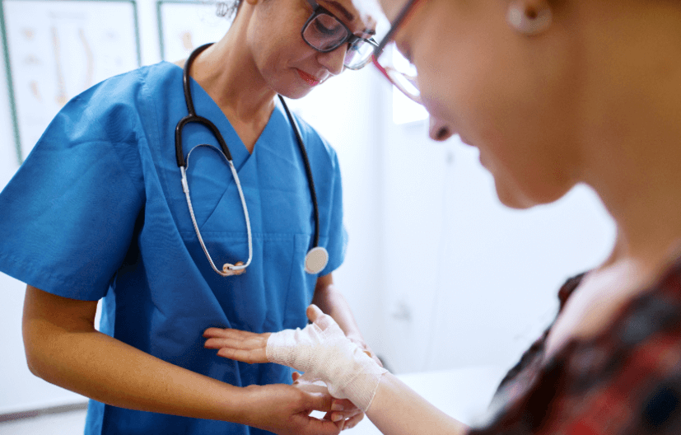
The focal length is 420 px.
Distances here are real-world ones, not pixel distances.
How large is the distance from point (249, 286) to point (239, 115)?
1.17 feet

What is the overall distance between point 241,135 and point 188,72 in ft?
0.51

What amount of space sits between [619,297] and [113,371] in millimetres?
669

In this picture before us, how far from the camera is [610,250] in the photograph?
41 cm

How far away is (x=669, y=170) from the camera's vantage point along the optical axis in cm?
29

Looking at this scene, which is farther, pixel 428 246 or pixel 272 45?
pixel 428 246

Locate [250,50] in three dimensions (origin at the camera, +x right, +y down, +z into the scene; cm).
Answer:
(-17, -32, 80)

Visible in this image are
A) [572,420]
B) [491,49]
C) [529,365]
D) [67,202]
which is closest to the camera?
[572,420]

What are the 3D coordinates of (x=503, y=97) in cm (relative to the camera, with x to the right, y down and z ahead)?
(13, -9, 34)

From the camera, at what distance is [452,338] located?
1.85 m

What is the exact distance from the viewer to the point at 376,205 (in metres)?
2.74

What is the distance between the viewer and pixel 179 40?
2320mm

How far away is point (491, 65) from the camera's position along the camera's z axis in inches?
13.2

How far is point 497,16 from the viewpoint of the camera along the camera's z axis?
1.06ft

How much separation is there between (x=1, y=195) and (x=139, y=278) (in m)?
0.25

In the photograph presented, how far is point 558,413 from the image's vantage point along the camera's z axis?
0.78 feet

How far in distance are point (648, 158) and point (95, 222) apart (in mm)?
677

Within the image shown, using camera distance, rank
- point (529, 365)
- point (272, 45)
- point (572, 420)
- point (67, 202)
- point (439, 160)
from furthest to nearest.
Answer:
point (439, 160) > point (272, 45) > point (67, 202) > point (529, 365) > point (572, 420)

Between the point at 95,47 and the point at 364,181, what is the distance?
168 cm

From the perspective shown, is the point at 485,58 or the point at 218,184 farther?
the point at 218,184

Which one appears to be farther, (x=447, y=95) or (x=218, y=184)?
(x=218, y=184)

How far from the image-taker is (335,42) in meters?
0.77

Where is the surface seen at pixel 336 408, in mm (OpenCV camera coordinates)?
(-8, 353, 770)
